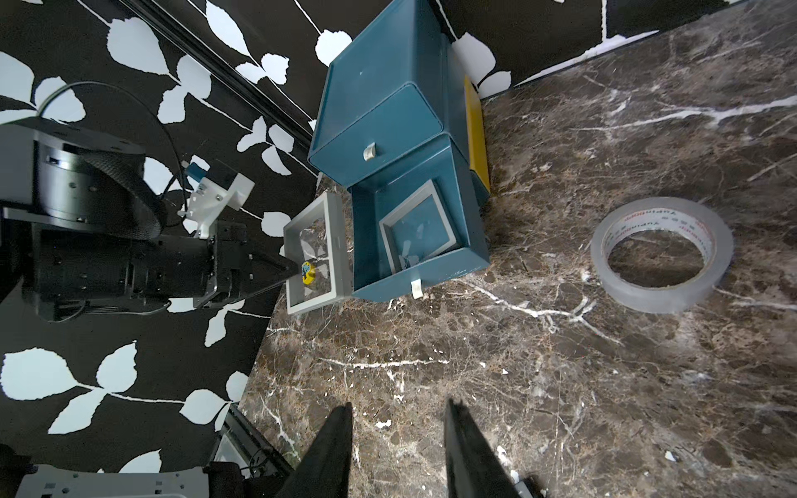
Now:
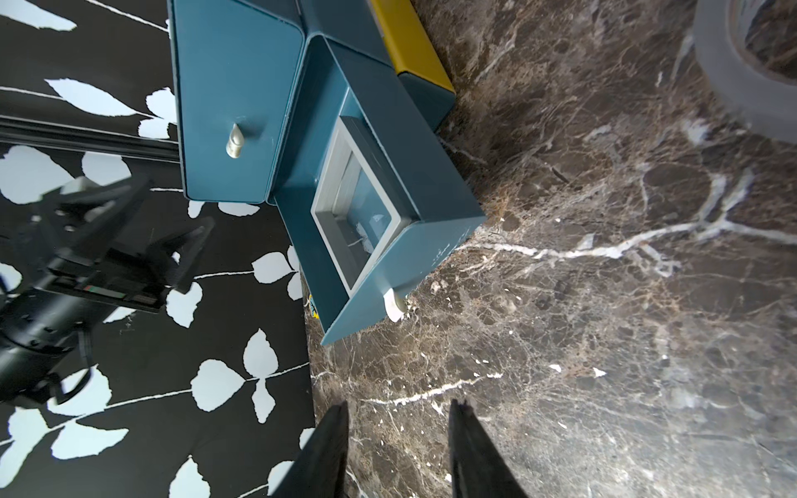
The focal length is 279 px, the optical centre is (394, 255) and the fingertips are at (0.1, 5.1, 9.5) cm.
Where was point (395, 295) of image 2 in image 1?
[420, 284]
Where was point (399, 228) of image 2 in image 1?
[453, 247]
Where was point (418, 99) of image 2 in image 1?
[476, 188]
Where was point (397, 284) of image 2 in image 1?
[425, 279]
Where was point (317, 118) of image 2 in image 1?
[408, 161]
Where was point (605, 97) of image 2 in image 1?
[558, 241]
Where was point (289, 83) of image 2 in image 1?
[415, 142]
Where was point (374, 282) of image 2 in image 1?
[411, 272]
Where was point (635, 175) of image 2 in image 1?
[557, 282]
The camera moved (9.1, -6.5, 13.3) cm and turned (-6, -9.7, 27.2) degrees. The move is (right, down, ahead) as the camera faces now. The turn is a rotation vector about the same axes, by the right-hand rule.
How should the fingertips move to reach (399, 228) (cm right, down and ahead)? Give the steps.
In image 1: (453, 247)
Lens distortion: small
With the camera's turn undone = (453, 247) rotated by (6, 9.7, -27.2) degrees = (486, 178)
Parallax in x = 486 - 399 = 87 px
Pixels from centre = 486 - 394 = 92 px
Depth = (focal length · move right - pixels from centre · move ahead) / parallax = (279 · 9.1 - 92 · 13.3) / 87 = (2538.9 - 1223.6) / 87 = 1315.3 / 87 = 15.1 cm
Right of the camera = (x - centre x) · depth / focal length = (399 - 394) · 15.1 / 279 = 0.3 cm
Down from the camera = (y - centre y) · depth / focal length = (228 - 255) · 15.1 / 279 = -1.5 cm
From the fingertips = (right, down, depth) - fingertips = (0.3, -1.5, 15.1) - (0.1, 5.1, 9.5) = (0.2, -6.6, 5.6) cm
Would the fingertips close on that exact spot? no
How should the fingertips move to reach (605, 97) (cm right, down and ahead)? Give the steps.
In image 1: (558, 241)
Lens distortion: small, but non-square pixels can throw off triangulation
Depth ≈ 18.1 cm
Right of the camera ≈ 13.7 cm
Down from the camera ≈ -9.6 cm
From the fingertips = (right, down, depth) - fingertips = (13.7, -9.6, 18.1) - (0.1, 5.1, 9.5) = (13.6, -14.7, 8.6) cm
Would the fingertips close on that exact spot? no
